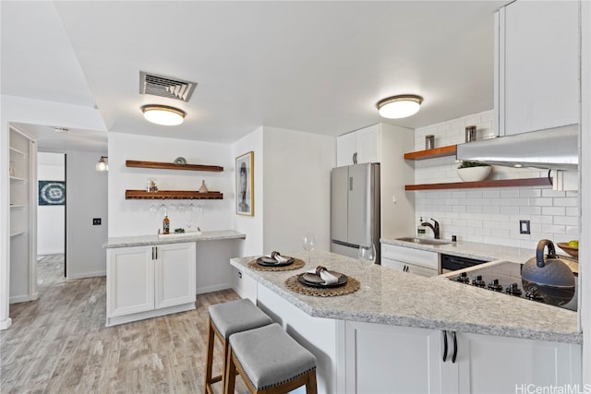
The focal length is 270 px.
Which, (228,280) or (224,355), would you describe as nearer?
(224,355)

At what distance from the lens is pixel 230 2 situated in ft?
4.09

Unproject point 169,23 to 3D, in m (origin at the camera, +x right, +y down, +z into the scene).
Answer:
(-0.64, -0.88, 1.39)

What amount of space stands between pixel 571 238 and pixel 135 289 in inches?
168

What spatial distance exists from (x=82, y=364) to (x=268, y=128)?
2855 millimetres

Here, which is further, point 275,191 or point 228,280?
point 228,280

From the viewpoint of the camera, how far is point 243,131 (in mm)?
3529

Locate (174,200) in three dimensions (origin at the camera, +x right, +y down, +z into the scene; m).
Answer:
(-1.73, 0.05, 3.91)

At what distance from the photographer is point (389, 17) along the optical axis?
4.42 feet

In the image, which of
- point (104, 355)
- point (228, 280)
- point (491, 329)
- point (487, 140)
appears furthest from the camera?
point (228, 280)

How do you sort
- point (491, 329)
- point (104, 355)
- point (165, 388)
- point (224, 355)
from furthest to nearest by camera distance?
point (104, 355)
point (165, 388)
point (224, 355)
point (491, 329)

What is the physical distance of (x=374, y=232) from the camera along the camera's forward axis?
314 cm

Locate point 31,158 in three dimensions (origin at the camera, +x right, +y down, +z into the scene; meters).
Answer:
(-3.56, -0.52, 3.67)

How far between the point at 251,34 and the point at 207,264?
3.44m

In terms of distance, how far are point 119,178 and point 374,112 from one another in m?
3.28

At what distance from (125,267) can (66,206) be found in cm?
260

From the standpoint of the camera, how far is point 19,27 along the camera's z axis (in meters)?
1.72

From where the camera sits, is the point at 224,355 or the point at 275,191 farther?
the point at 275,191

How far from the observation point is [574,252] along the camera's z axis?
5.81 feet

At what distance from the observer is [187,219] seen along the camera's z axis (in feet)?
13.1

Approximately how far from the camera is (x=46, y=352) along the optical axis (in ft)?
7.99

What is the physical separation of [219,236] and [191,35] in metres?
2.59

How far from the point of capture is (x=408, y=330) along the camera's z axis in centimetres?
114
